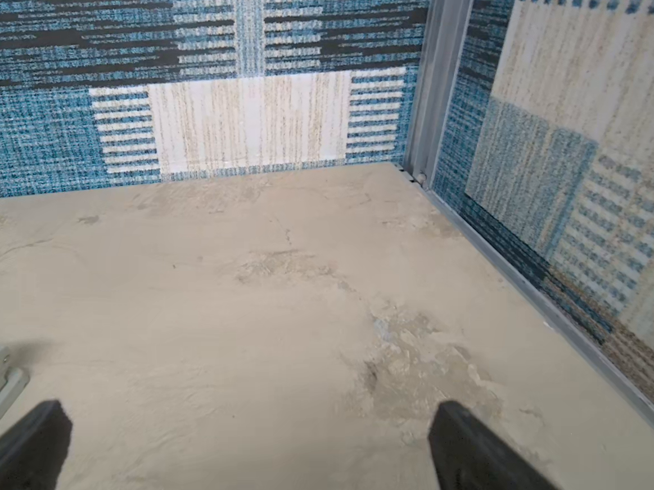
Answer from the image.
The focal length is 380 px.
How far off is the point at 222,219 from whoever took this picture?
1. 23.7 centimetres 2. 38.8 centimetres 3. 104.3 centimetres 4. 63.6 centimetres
2
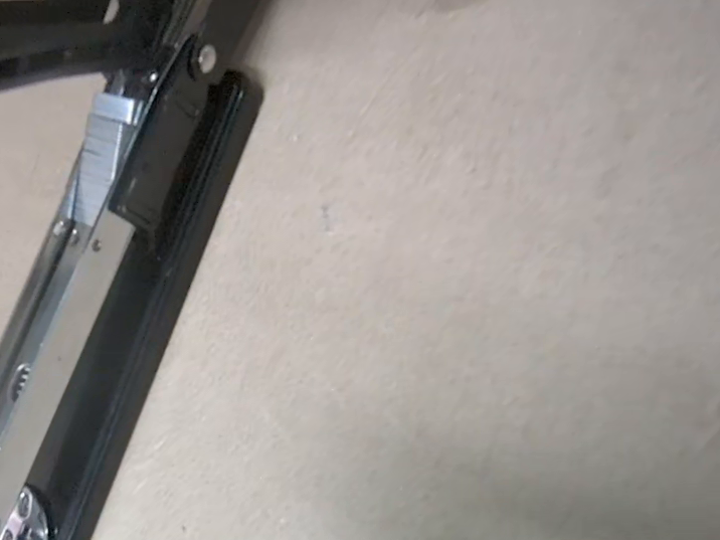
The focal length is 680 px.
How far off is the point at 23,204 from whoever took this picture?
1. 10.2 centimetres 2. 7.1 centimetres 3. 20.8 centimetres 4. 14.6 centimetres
3
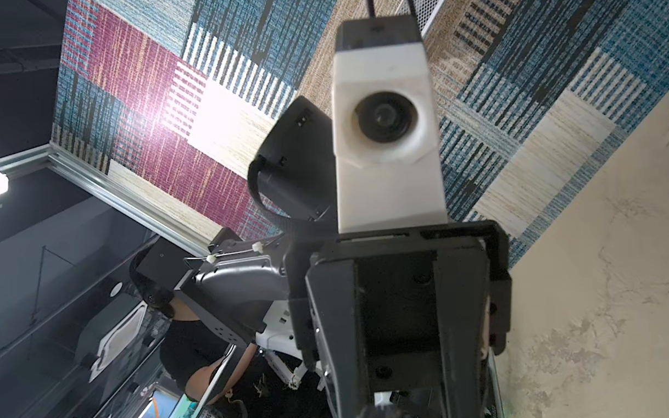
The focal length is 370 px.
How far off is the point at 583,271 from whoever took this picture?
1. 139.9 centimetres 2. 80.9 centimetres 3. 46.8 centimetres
3
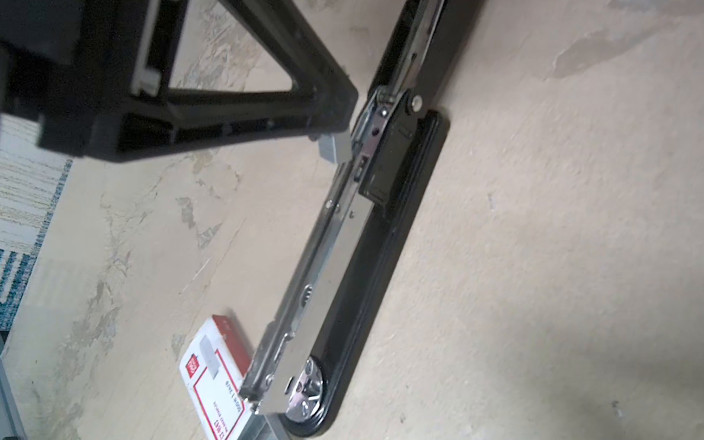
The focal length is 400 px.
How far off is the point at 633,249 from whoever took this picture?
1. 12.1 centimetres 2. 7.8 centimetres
1
